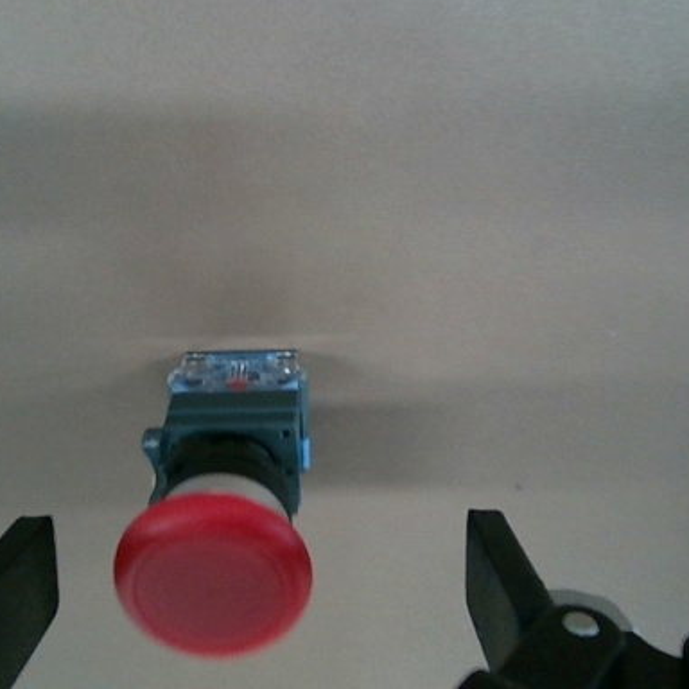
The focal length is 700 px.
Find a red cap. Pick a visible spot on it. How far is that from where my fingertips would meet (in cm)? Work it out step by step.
Where the fingertips would meet: pixel (265, 529), depth ~ 16.4 cm
Red cap: pixel (214, 567), depth ~ 13.2 cm
Ahead = object depth - fingertip depth = 13.2 - 16.4 = -3.2 cm
Right of the fingertips ~ -0.8 cm
Down from the fingertips ~ -0.5 cm
Total distance = sqrt(ahead**2 + right**2 + down**2) = sqrt((-3.2)**2 + (-0.8)**2 + (-0.5)**2) = 3.3 cm
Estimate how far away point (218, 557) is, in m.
0.13
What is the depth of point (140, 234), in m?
0.19
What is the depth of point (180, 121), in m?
0.18
